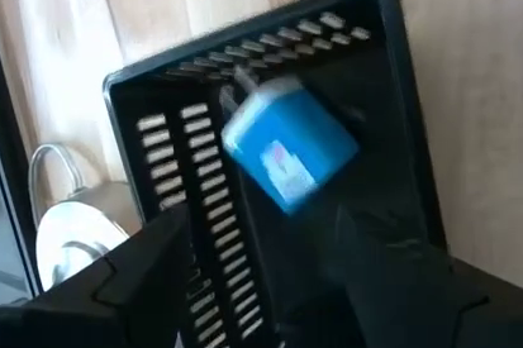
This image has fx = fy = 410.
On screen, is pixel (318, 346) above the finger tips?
no
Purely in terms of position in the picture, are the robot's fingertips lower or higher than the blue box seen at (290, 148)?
lower
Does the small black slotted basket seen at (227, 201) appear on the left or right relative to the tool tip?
left
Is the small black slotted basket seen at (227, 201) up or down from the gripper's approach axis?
down
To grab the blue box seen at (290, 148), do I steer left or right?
right
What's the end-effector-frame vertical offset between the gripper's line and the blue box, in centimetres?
0.7 centimetres up
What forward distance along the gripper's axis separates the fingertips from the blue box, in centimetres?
3.9 centimetres
